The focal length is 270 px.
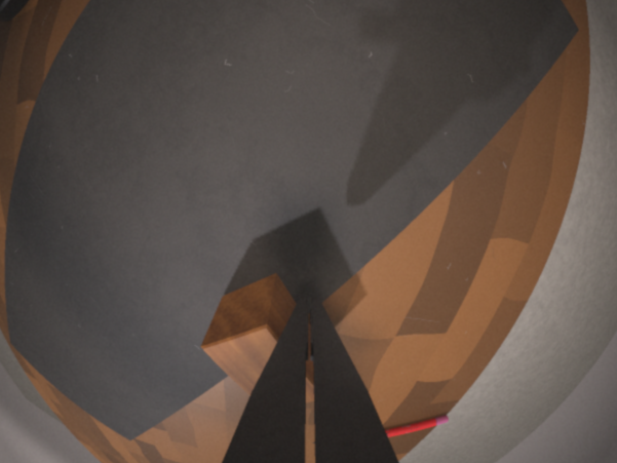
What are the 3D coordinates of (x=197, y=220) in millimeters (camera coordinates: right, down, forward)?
(-60, -6, 137)

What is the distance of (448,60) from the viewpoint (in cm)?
10.7

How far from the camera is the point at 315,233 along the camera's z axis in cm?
14.0

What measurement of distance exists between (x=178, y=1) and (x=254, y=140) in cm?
9.2

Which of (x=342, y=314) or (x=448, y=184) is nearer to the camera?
(x=448, y=184)

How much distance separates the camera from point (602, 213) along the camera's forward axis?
111.2 centimetres

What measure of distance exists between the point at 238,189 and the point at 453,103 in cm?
12.0

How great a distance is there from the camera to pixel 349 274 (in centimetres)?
15.0

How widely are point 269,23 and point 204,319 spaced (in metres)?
0.175

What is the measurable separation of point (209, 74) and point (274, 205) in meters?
0.075

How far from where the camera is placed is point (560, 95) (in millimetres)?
109

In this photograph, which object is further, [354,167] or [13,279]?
[13,279]

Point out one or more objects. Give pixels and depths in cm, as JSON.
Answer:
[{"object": "block", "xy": [252, 332], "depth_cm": 10.8}, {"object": "pen", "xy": [416, 426], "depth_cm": 21.7}]

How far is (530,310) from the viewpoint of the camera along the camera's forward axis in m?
1.368

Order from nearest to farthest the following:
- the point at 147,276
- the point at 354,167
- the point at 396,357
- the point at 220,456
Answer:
the point at 354,167 < the point at 147,276 < the point at 396,357 < the point at 220,456

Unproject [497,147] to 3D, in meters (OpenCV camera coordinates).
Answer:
(0.110, -0.049, 0.125)

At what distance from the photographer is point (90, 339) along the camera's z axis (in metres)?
0.175

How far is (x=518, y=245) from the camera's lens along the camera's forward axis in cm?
14.9
